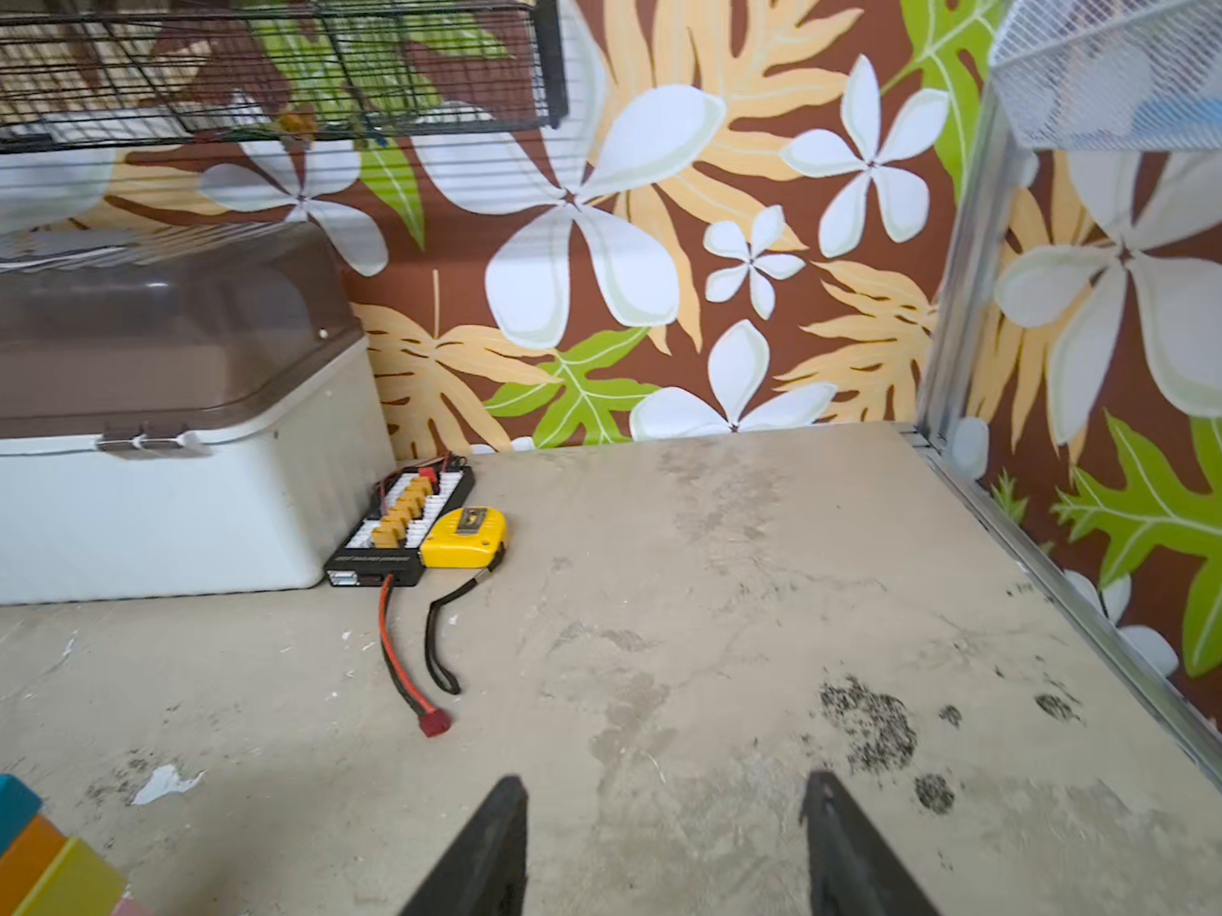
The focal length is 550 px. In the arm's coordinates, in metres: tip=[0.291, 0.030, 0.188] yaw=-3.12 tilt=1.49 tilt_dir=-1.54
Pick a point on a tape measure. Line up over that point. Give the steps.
Tape measure: pixel (465, 536)
Spot straight below the gripper: below the image
Gap right in the image ≈ -0.157 m
Gap up in the image ≈ 0.287 m
Image right, in the arm's axes = (cos(yaw), sin(yaw)) = (cos(-3.12), sin(-3.12)) = (-1.000, -0.022)
Image up, in the arm's axes = (-sin(yaw), cos(yaw)) = (0.022, -1.000)
Move = gap right * image right + gap up * image up = -0.157 * (-1.000, -0.022) + 0.287 * (0.022, -1.000) = (0.163, -0.284) m
Goal = tip + move = (0.291, 0.030) + (0.163, -0.284) = (0.454, -0.254) m
Length of the move = sqrt(0.163^2 + (-0.284)^2) = 0.327 m
Lined up already (within 0.02 m)? 0.327 >= 0.02, so no
